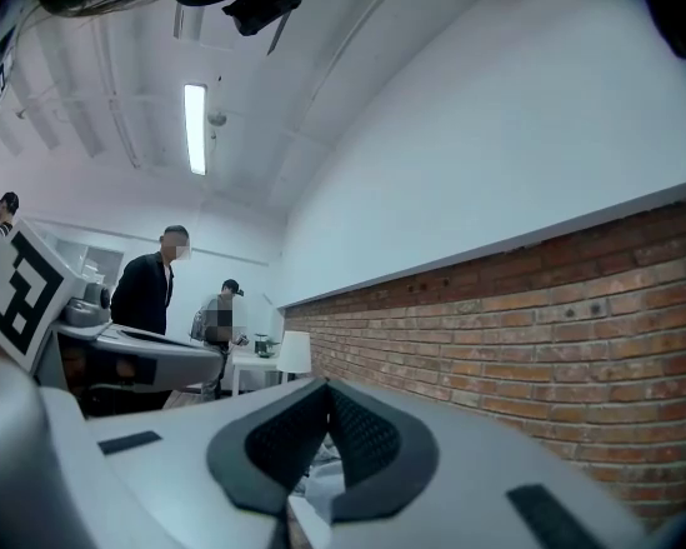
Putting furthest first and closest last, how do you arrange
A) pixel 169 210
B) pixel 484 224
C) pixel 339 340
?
pixel 169 210, pixel 339 340, pixel 484 224

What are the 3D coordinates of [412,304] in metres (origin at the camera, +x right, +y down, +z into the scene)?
(0.348, 0.146, 0.900)

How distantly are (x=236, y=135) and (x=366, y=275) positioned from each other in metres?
2.260

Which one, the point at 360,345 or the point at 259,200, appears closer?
the point at 360,345

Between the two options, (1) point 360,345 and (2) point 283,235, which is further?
(2) point 283,235

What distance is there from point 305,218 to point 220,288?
64.17 inches

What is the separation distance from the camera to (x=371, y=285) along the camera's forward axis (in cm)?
120.5

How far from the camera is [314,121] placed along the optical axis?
1.649 metres

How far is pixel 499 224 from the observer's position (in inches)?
19.52

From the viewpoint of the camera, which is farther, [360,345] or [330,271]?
[330,271]

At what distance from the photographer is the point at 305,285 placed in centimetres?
181.4

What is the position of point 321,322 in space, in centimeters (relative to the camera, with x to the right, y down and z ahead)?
(-19.6, 43.9, 169.3)

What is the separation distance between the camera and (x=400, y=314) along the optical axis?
95.1cm

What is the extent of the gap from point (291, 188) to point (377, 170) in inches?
75.29

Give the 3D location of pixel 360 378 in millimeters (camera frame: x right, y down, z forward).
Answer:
(115, 645, 1071)

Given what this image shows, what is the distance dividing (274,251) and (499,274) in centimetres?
302.6

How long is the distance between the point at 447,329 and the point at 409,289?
0.289 m

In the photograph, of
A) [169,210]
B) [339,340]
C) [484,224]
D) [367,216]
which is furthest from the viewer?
[169,210]

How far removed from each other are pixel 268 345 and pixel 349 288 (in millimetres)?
1668

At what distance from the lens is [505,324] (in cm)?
52.7

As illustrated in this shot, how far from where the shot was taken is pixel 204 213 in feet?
8.258

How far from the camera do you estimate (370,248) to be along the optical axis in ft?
3.460

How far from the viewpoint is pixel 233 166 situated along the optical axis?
2.222 metres
